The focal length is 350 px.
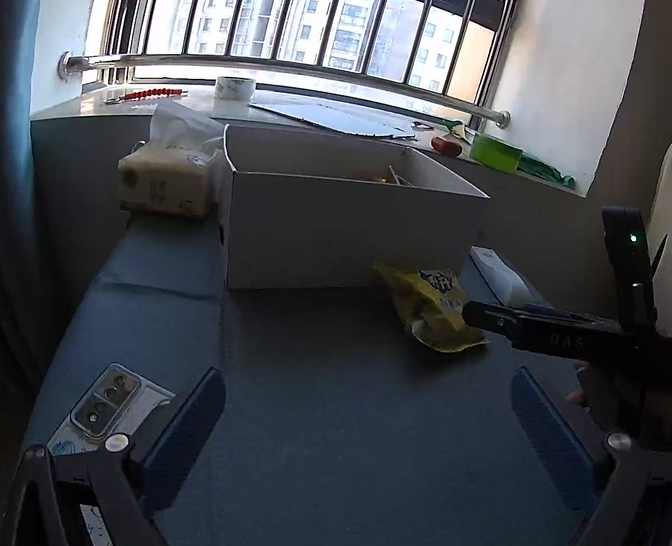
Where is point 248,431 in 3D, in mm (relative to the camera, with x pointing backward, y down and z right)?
(-211, 106, -61)

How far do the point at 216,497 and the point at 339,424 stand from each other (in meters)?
0.10

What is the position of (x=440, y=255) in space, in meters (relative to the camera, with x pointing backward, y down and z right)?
(-0.393, -0.020, 0.121)

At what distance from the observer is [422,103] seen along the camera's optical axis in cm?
99.0

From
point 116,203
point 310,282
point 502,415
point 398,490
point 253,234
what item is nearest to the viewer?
point 398,490

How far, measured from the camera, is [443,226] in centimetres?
36.8

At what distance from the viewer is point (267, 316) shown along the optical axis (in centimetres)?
31.1

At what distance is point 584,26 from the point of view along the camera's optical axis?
567 mm

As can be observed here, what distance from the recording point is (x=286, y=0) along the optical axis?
0.70 metres

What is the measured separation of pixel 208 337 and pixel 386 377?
152mm

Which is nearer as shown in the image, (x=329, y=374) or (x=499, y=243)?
(x=329, y=374)

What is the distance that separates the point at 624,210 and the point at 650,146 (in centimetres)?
79.6

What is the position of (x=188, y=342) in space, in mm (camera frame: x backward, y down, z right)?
(-265, 57, -122)

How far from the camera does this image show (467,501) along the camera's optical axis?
18.6 cm

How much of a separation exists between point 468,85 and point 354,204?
36.88 inches

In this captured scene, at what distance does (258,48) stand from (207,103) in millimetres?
345

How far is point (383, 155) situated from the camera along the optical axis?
511 mm

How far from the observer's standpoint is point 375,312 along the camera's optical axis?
0.35 meters

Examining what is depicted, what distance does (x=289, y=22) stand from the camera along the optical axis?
2.454ft

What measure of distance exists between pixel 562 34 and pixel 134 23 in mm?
1265

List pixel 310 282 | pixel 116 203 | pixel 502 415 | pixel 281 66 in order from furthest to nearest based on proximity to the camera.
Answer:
pixel 281 66 → pixel 116 203 → pixel 310 282 → pixel 502 415

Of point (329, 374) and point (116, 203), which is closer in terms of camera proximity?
point (329, 374)

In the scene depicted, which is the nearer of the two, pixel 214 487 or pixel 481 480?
pixel 214 487
